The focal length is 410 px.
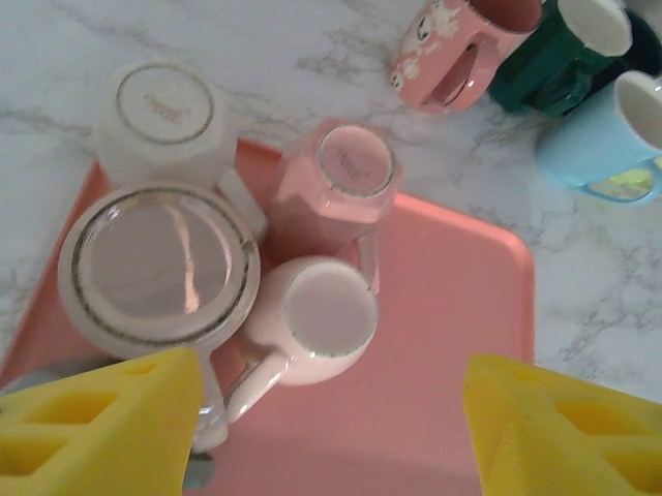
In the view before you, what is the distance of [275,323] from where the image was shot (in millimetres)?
205

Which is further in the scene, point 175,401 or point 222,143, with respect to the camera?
point 222,143

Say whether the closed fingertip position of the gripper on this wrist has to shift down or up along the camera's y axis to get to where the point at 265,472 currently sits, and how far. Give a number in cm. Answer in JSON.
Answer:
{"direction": "down", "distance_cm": 12.2}

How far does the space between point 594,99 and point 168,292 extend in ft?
1.323

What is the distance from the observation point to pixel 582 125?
1.249 feet

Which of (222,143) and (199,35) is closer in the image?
(222,143)

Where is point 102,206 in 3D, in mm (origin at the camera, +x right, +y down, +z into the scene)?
(-99, -18, 176)

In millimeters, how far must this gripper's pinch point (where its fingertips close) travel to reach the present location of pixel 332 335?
112

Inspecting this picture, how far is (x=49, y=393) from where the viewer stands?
0.070 m

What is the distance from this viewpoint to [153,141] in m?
0.197

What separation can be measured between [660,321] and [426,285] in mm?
290

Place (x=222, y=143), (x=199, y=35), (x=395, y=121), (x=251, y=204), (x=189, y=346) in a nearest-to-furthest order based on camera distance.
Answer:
(x=189, y=346) → (x=222, y=143) → (x=251, y=204) → (x=199, y=35) → (x=395, y=121)

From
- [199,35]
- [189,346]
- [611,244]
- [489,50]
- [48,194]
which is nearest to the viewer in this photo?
[189,346]

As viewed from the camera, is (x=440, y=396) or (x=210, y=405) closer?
(x=210, y=405)

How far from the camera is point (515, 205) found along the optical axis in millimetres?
416

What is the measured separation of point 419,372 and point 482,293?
98 millimetres

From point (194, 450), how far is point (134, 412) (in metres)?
0.146

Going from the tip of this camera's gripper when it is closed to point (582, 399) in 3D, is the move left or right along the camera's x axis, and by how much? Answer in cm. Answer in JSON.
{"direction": "right", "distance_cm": 4.3}

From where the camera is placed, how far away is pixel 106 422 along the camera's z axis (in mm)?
62

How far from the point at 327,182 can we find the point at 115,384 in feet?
0.537

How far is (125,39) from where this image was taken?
1.090 ft

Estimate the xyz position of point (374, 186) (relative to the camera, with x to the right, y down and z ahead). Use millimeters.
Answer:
(26, -34, 230)

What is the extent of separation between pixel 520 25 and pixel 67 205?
1.251ft

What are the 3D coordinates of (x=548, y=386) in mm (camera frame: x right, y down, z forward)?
(40, 26, 74)

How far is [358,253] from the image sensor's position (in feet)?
0.837

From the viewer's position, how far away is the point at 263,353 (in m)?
0.224

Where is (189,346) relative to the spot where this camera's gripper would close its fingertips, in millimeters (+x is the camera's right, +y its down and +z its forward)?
(-61, 13, 78)
